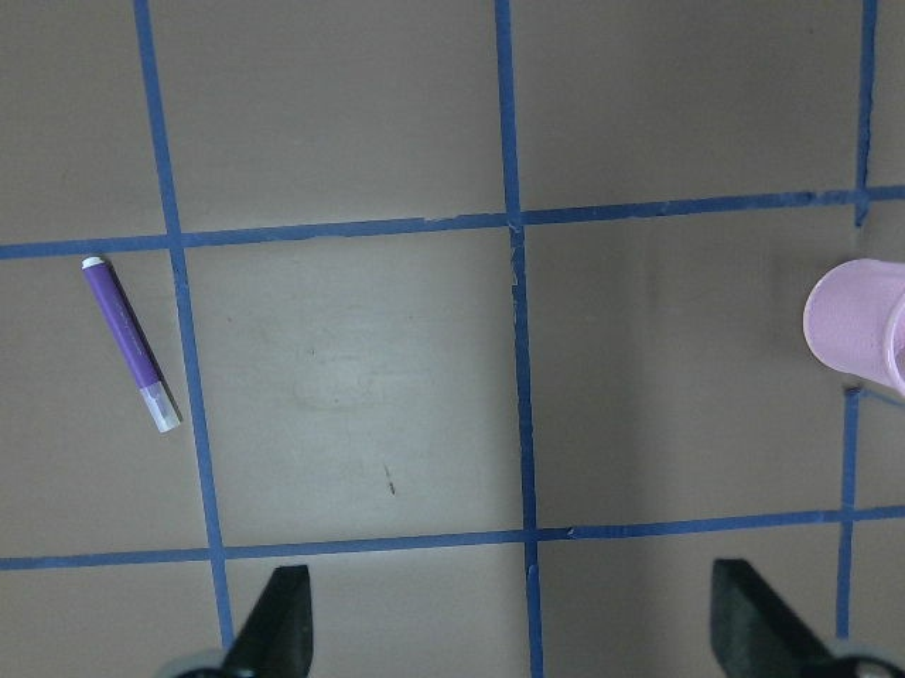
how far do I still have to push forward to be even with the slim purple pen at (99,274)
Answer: about 0.307 meters
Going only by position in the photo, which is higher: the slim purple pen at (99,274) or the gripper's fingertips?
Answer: the slim purple pen at (99,274)
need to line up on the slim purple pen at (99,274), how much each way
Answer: left by 0.265 meters, up by 0.070 meters
